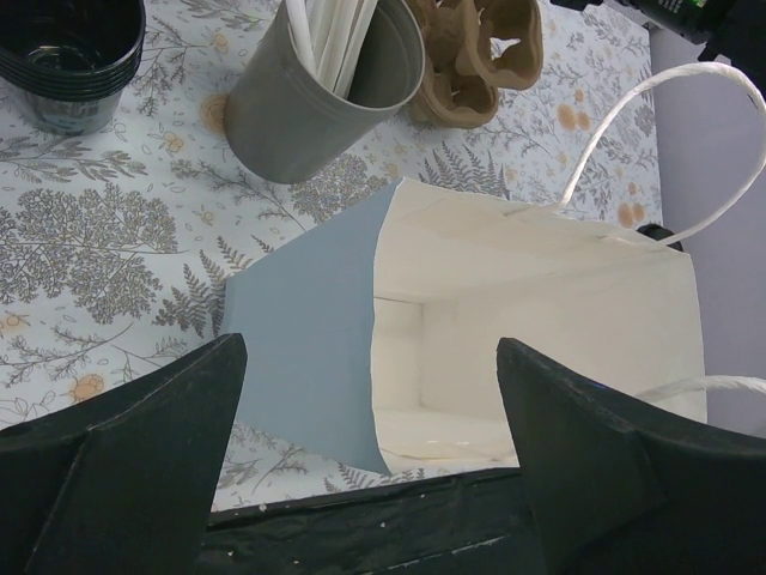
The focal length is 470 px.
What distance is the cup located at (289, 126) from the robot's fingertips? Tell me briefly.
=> Close to 24.4 cm.
